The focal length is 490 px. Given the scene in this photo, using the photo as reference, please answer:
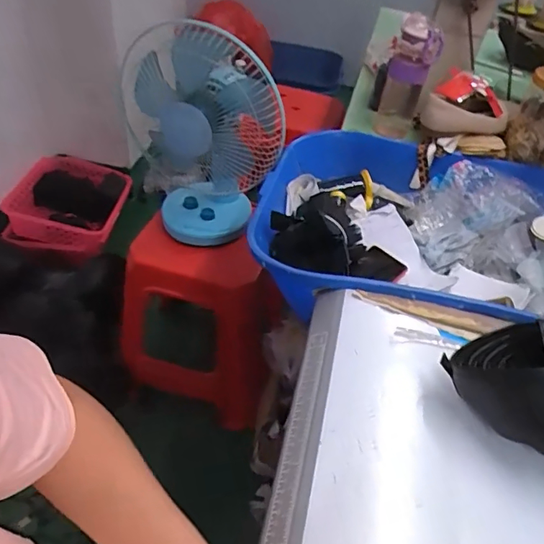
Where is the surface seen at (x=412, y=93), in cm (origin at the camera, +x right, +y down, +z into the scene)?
(29.9, -38.0, 104.7)

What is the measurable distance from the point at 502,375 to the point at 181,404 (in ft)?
3.075

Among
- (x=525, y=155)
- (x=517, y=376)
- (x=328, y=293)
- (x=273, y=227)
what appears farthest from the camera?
(x=525, y=155)

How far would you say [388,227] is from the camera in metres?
0.984

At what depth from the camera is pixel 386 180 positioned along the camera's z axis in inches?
42.44

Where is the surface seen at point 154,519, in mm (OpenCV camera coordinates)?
(-94, 197, 394)

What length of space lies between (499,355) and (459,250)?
1.409 feet

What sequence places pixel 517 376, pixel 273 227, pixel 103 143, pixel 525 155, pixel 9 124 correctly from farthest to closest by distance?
1. pixel 103 143
2. pixel 9 124
3. pixel 525 155
4. pixel 273 227
5. pixel 517 376

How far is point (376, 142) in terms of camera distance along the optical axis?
3.445ft

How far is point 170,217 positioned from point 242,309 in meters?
0.266

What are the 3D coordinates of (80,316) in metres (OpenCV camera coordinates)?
(-0.508, 0.118, 1.312)

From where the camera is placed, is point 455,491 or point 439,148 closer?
point 455,491

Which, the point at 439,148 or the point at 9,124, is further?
the point at 9,124

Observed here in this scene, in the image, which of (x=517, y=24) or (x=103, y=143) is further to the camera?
(x=103, y=143)

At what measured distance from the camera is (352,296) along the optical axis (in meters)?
0.662

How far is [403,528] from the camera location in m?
0.461

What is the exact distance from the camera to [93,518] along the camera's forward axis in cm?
40.6

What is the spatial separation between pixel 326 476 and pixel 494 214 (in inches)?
27.49

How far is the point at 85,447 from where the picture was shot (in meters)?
0.432

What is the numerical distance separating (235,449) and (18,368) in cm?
105.0

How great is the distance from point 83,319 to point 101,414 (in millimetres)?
930

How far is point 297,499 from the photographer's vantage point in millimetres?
467

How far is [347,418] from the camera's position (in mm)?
527
